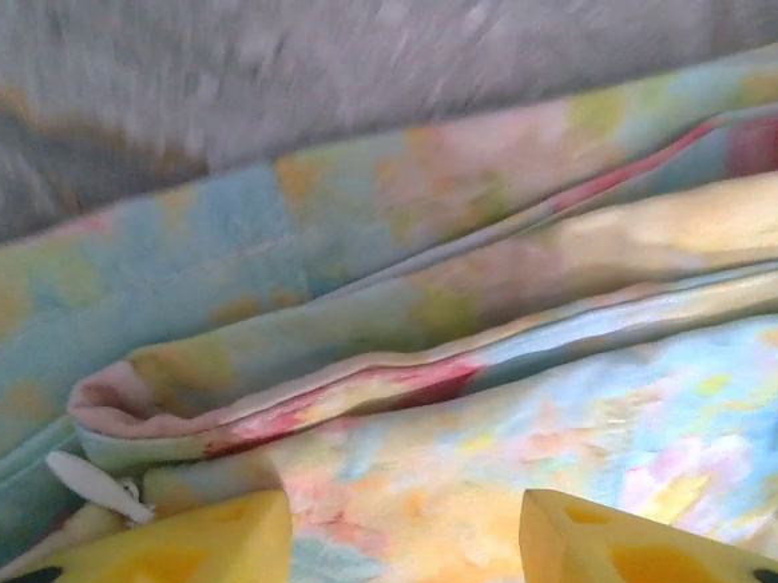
Prompt: Determine whether the gripper is lined up with the cloth located at [591, 344] to a tolerance of 22 millimetres.
A. Yes
B. No
Response: B

Prompt: remaining TCP advance to the cloth located at [591, 344]?
A. 6 millimetres
B. 11 millimetres
C. 22 millimetres
Response: C

